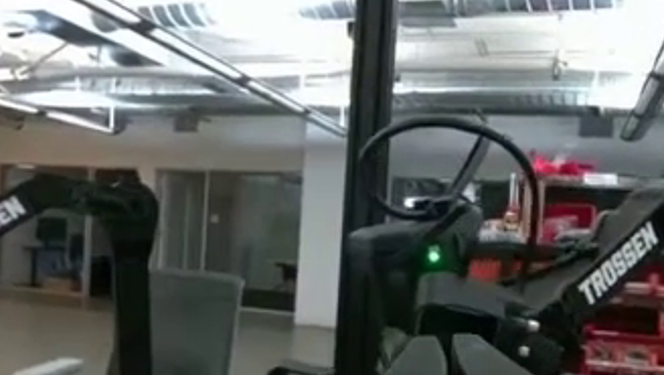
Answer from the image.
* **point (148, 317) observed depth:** 30.2 in.
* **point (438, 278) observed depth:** 14.1 in.
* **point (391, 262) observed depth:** 15.8 in.
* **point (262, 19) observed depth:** 166.2 in.
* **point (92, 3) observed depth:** 161.8 in.
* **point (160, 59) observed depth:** 202.2 in.
